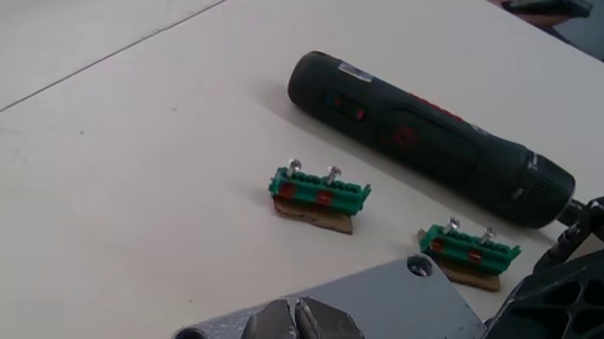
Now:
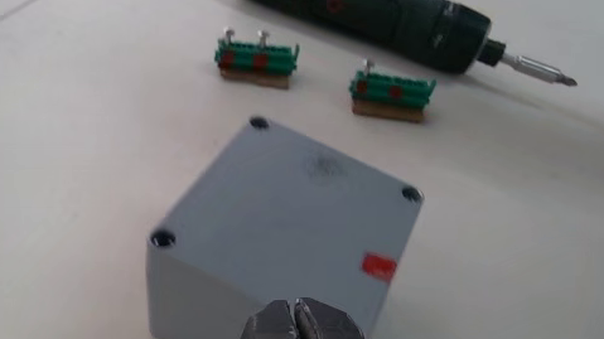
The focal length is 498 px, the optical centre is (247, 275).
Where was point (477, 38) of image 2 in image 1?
[561, 198]
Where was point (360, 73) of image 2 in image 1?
[437, 229]
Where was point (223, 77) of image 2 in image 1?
[278, 211]
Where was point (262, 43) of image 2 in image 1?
[330, 179]
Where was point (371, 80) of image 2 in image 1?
[449, 238]
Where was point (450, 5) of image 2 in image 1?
[534, 157]
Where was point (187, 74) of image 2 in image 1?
[233, 203]
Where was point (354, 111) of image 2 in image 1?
hidden
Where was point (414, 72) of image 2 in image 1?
[483, 221]
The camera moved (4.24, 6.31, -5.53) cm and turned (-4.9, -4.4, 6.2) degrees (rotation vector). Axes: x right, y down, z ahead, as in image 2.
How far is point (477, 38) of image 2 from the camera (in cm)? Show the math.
Same point in image 1: (561, 198)
Lens distortion: small
Without the rotation = (561, 198) rotated by (4.9, 4.4, -6.2) degrees = (611, 110)
Disparity in x = 611 - 477 = 134 px
Pixels from centre = 611 - 247 = 364 px
Depth = (focal length * move right - pixels from centre * move ahead) / disparity = (498 * 4.24 - 364 * (-5.53)) / 134 = (2111.52 - (-2012.92)) / 134 = 4124.44 / 134 = 30.8 cm
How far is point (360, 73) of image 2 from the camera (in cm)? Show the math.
Same point in image 1: (437, 229)
Lens distortion: small
Without the rotation = (437, 229) rotated by (4.9, 4.4, -6.2) degrees = (476, 160)
Disparity in x = 476 - 360 = 116 px
Pixels from centre = 476 - 247 = 229 px
Depth = (focal length * move right - pixels from centre * move ahead) / disparity = (498 * 4.24 - 229 * (-5.53)) / 116 = (2111.52 - (-1266.37)) / 116 = 3377.89 / 116 = 29.1 cm
